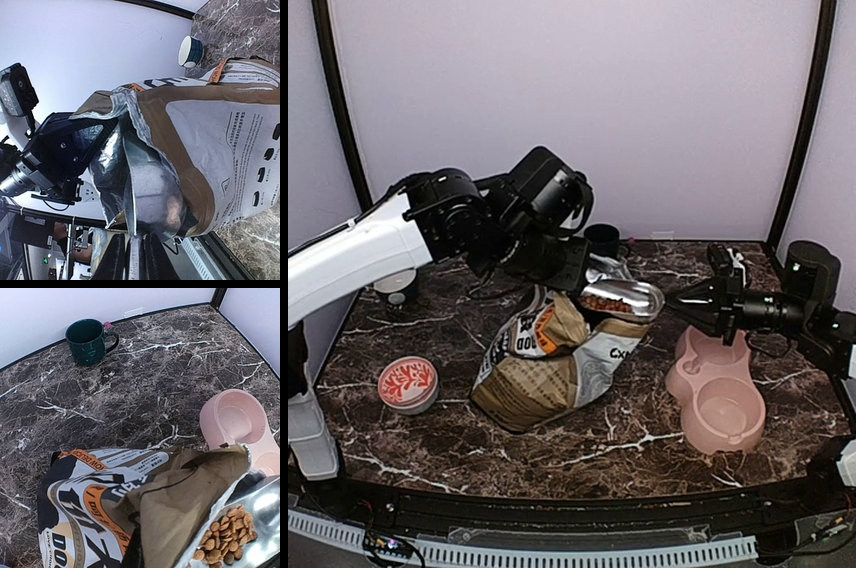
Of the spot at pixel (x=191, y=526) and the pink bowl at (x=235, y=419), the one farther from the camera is the pink bowl at (x=235, y=419).
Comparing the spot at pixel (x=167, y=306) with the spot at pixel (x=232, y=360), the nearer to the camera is the spot at pixel (x=232, y=360).
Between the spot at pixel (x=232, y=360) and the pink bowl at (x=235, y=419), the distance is 19.8 cm.
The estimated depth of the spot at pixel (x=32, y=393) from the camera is 43.4 cm.
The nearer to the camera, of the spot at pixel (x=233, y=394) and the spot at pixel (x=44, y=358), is the spot at pixel (x=233, y=394).
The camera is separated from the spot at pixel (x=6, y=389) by 43.5 cm.
